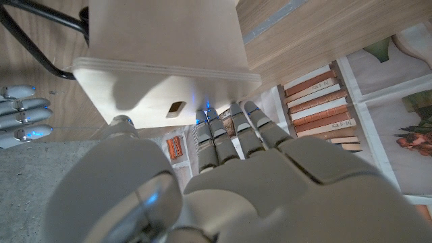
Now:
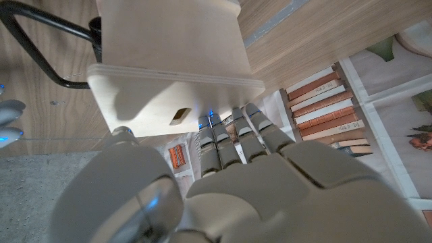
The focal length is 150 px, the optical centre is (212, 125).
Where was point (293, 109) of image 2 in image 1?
[289, 106]
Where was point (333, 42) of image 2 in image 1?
[330, 41]
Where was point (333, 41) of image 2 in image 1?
[331, 40]
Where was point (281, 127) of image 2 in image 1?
[277, 123]
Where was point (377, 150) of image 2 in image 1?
[366, 147]
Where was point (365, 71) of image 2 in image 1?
[360, 70]
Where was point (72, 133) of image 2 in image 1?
[71, 123]
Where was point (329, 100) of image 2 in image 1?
[324, 98]
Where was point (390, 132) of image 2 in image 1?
[379, 131]
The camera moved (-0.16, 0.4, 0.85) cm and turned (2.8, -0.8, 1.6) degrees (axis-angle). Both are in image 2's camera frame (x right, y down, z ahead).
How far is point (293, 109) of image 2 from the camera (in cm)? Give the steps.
In image 1: (289, 106)
Lens distortion: small
Corrected for the turn = (289, 106) rotated by (-2.8, 0.8, -1.6) degrees = (291, 111)
Disparity in x = 291 − 293 = -2 px, too small to triangulate
Estimated depth ≈ 44.4 cm
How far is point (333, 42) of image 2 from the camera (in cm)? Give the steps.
In image 1: (330, 41)
Lens distortion: small, but non-square pixels can throw off triangulation
Estimated depth ≈ 30.6 cm
